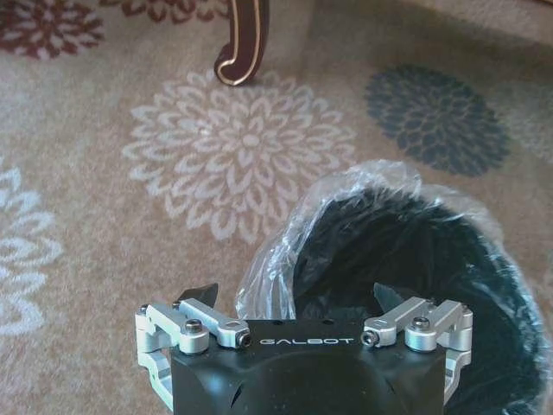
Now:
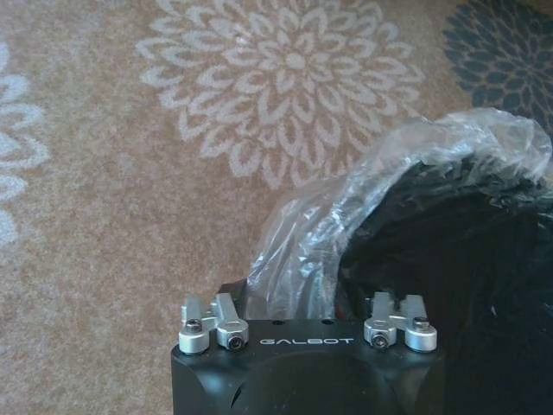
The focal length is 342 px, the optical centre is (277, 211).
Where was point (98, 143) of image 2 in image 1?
[102, 232]
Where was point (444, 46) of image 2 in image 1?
[366, 108]
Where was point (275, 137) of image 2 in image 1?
[245, 202]
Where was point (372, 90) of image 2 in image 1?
[317, 151]
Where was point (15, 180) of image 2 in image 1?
[37, 275]
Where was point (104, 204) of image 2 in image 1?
[114, 281]
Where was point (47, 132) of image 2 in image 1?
[58, 232]
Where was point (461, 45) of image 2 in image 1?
[380, 105]
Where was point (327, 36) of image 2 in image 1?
[273, 117]
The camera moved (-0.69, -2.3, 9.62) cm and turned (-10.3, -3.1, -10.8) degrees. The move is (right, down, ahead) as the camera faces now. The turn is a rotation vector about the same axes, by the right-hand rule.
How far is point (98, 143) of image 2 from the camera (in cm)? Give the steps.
Match in image 1: (102, 232)
Lens distortion: small
Without the rotation = (102, 232) rotated by (10.3, 3.1, 10.8) degrees = (127, 140)
Disparity in x = 127 - 98 = 29 px
Pixels from centre = 127 - 277 = -150 px
Depth = (focal length * move right - pixels from centre * move ahead) / disparity = (342 * (-0.69) - (-150) * 9.62) / 29 = (-235.98 - (-1443)) / 29 = 1207.02 / 29 = 41.6 cm
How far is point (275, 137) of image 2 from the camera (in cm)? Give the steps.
Match in image 1: (245, 202)
Lens distortion: small
Without the rotation = (245, 202) rotated by (10.3, 3.1, 10.8) degrees = (271, 136)
Disparity in x = 271 - 275 = -4 px, too small to triangulate
Estimated depth: about 47.8 cm
